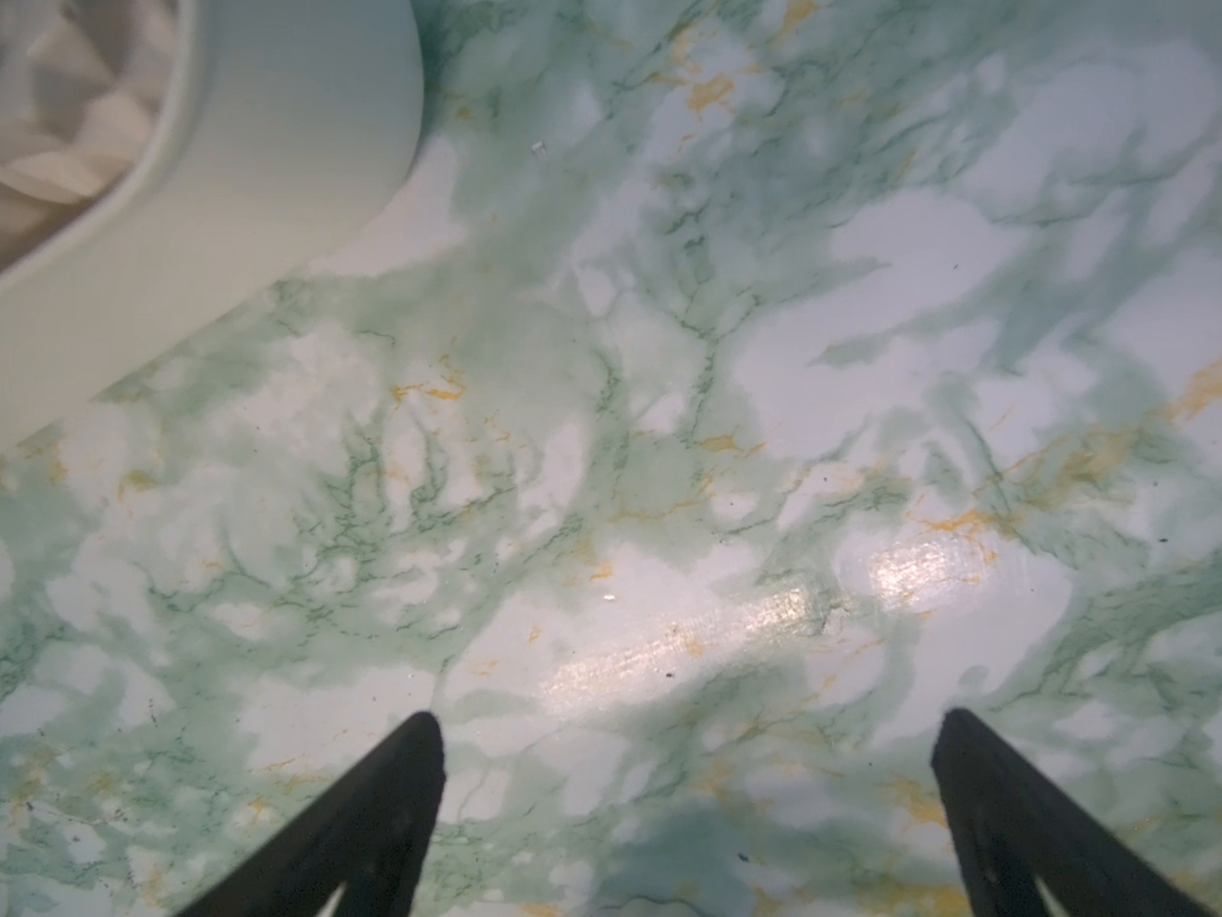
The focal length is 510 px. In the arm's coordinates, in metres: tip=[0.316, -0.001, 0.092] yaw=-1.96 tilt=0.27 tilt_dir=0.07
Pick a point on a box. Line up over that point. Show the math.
Box: pixel (273, 158)
Spot straight below the gripper: (703, 554)
Error right in the picture ≈ -0.089 m
Error up in the picture ≈ 0.103 m
Picture right, in the arm's axes = (cos(yaw), sin(yaw)) = (cos(-1.96), sin(-1.96)) = (-0.379, -0.925)
Picture up, in the arm's axes = (-sin(yaw), cos(yaw)) = (0.925, -0.379)
Move = error right × picture right + error up × picture up = -0.089 × (-0.379, -0.925) + 0.103 × (0.925, -0.379) = (0.129, 0.043) m
Target = tip + move = (0.316, -0.001) + (0.129, 0.043) = (0.445, 0.042) m
Length of the move = √(0.129² + 0.043²) = 0.136 m
Already lined up (within 0.02 m)? 0.136 ≥ 0.02, so no
